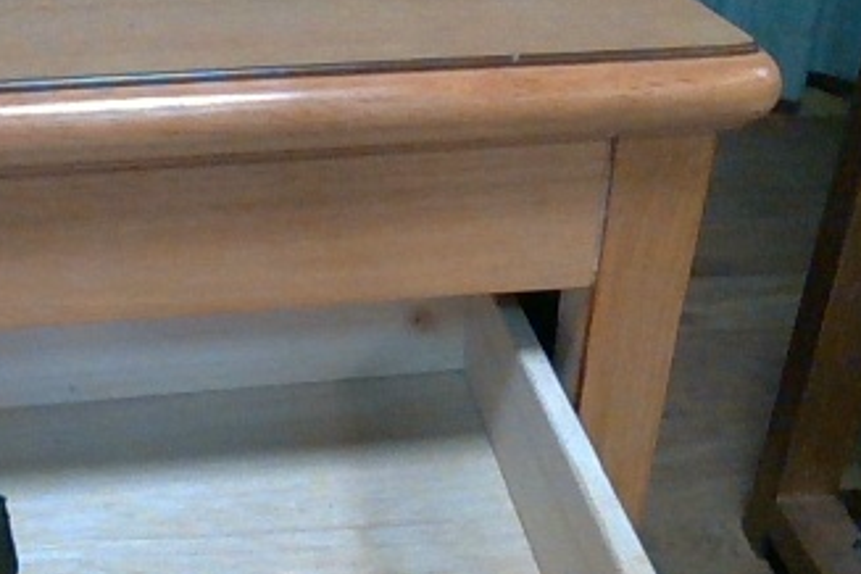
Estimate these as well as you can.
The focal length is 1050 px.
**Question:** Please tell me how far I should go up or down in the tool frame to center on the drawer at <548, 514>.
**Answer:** 0.196 meters down.

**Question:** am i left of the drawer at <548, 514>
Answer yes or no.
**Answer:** Yes.

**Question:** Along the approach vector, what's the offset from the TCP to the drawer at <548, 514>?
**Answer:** About 0.218 meters.

